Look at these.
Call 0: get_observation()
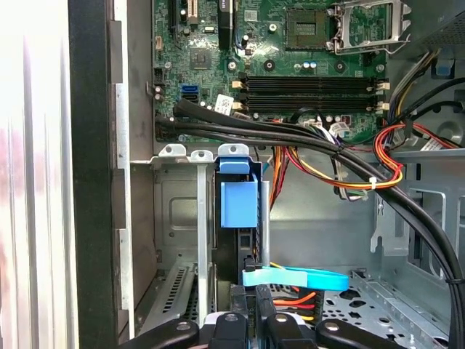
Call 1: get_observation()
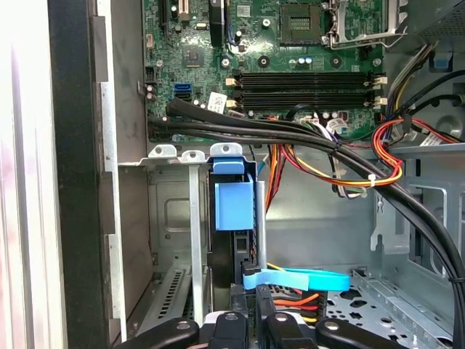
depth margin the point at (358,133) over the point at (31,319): 6.4 inches
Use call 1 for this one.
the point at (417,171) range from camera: 9.9 inches
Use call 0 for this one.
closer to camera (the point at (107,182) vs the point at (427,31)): The point at (107,182)
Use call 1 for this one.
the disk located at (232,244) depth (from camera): 6.5 inches
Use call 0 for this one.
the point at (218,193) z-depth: 6.6 inches
